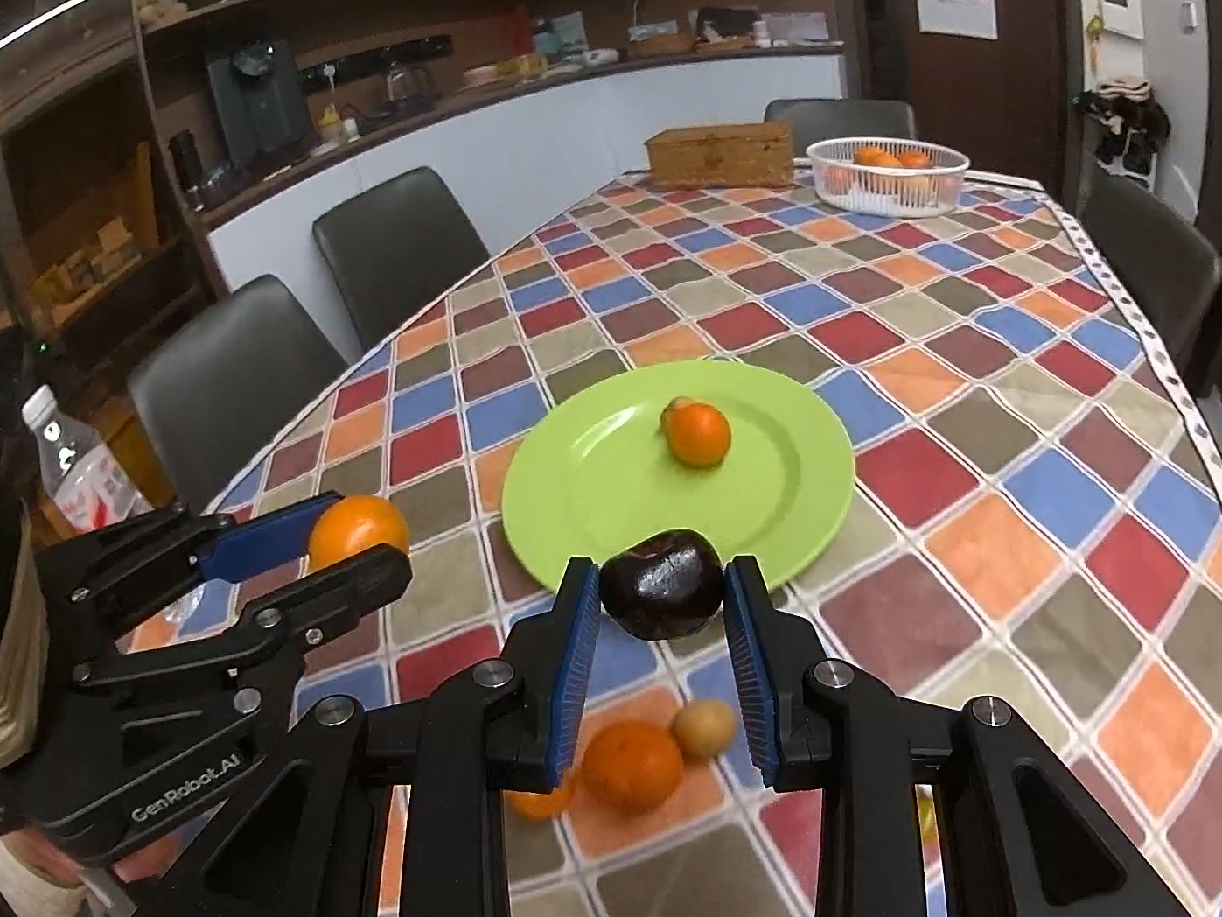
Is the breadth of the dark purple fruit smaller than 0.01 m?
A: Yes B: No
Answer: B
